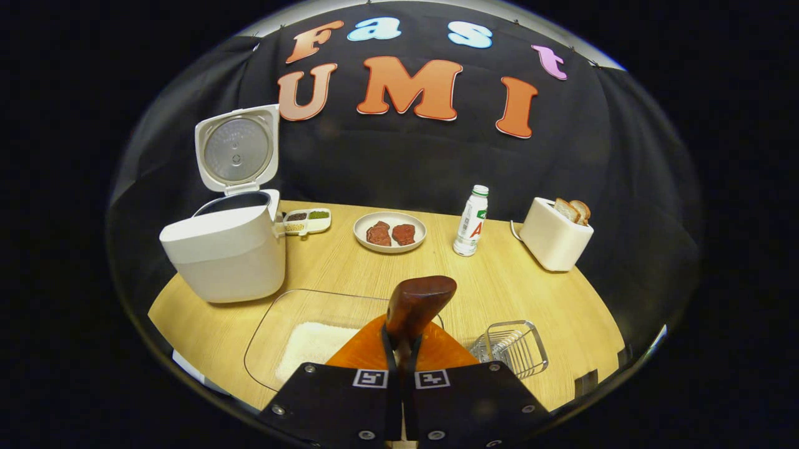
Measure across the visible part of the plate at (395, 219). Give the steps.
Physical span ≈ 20.5 cm
Edges: (354, 232), (426, 232)
Apparent span = 426 − 354 = 72 px
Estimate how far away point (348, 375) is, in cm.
6.1
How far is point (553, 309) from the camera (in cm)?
30.2
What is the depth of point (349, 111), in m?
0.631
